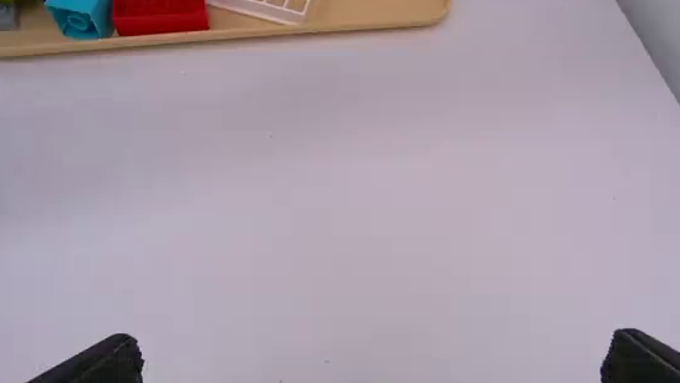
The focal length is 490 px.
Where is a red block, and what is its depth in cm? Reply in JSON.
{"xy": [162, 10], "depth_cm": 34.9}
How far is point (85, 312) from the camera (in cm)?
27.4
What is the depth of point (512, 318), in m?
0.31
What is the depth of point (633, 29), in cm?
48.6
